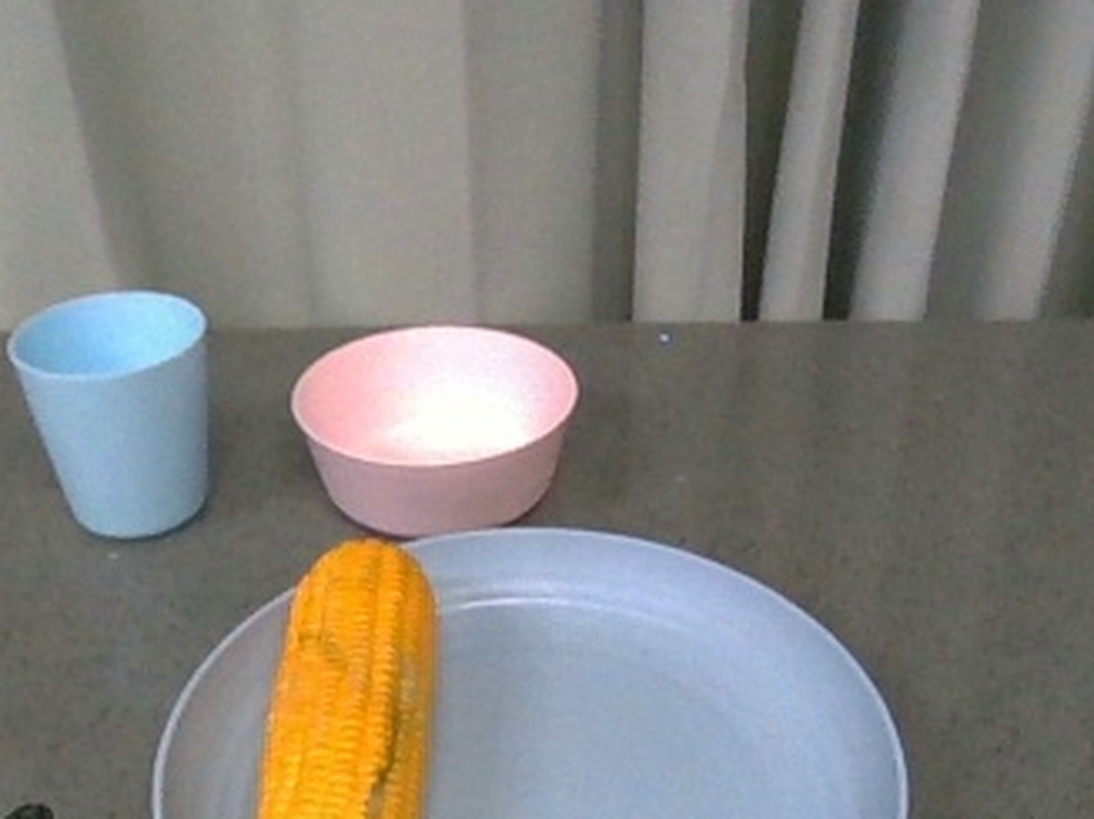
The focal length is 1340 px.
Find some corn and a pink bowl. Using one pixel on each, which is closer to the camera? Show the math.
Corn: at (342, 787), depth ≈ 36.5 cm
Pink bowl: at (429, 422), depth ≈ 60.3 cm
Compare the depths: 36.5 < 60.3
Closer: corn
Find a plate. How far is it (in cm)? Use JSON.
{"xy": [670, 797], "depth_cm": 41.5}
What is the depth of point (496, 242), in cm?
69.5
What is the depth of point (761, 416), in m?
0.63
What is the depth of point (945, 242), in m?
0.71
